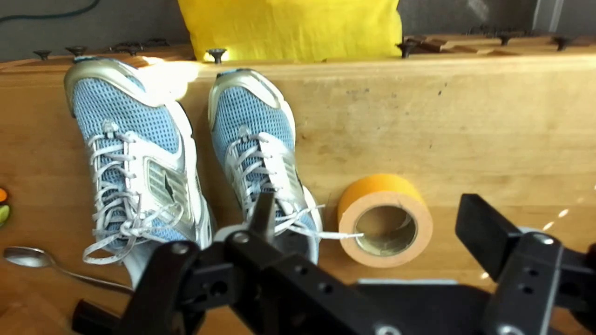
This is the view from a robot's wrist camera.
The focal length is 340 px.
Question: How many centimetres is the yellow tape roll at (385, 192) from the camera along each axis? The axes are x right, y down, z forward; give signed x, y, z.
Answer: (10.3, 2.9, 41.3)

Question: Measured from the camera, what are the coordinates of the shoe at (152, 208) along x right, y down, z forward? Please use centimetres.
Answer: (-14.7, 4.0, 33.8)

